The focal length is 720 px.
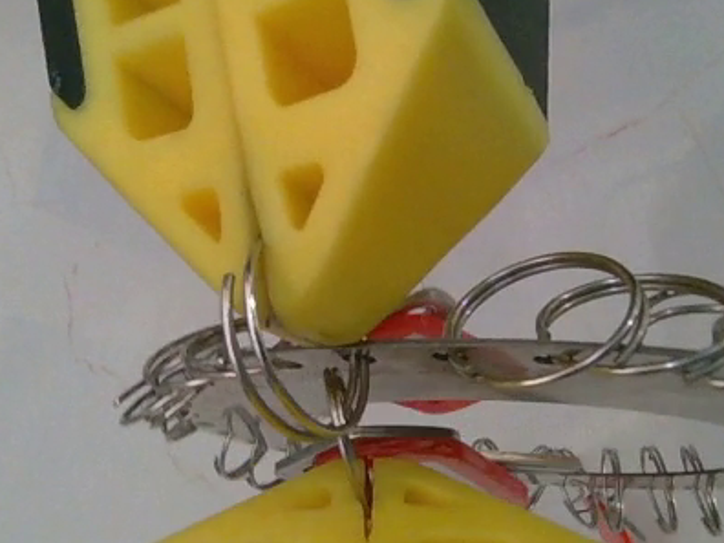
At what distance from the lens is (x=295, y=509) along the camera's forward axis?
79 millimetres

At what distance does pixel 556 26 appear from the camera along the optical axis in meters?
0.34

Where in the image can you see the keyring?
(595,357)

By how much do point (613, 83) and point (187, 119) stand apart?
0.27 meters

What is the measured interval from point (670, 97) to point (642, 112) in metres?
0.01

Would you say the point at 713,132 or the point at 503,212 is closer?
the point at 713,132

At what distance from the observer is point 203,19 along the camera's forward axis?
75 mm

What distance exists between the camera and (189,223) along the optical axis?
7.7 cm

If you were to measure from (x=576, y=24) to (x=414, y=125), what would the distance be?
0.978 ft

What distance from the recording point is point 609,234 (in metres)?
0.29

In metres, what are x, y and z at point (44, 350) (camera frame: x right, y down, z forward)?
(-0.205, 0.050, 0.466)

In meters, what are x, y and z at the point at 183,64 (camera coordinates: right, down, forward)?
(-0.020, -0.023, 0.079)

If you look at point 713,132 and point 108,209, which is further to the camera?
point 108,209

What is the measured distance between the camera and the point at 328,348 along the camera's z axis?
0.09 meters

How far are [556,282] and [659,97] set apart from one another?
89 mm

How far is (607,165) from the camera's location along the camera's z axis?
0.983ft

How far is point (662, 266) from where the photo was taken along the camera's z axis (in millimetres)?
275

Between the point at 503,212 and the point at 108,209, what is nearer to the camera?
the point at 503,212
